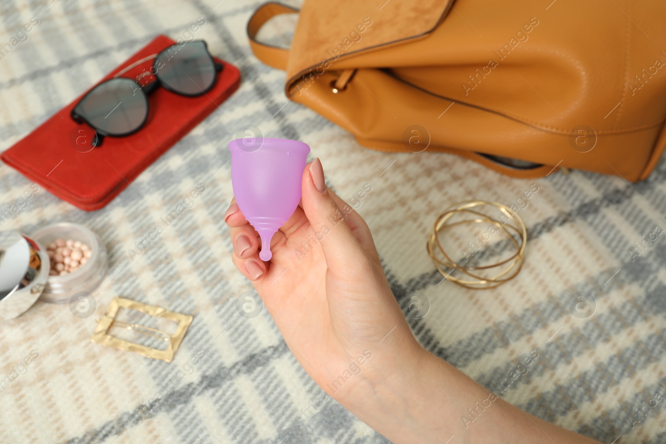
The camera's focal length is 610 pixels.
[request] From the image, estimate how long the gold rectangular hair clip really is. Use m.
[reply] about 0.060 metres
[request] Tell me if the gold bangle bracelet at (469, 269) would slide into a 0.033 metres opening without touching the sides. True or false?
[reply] false
[request] Could a parallel gripper set to 0.07 metres close around the clear cosmetic jar? True or false?
[reply] true
[request] How far is the black sunglasses from me, looking through this camera? Use m.
[reply] about 0.488 metres
[request] the violet menstrual cup how wide
Use m.
[reply] about 0.037 metres
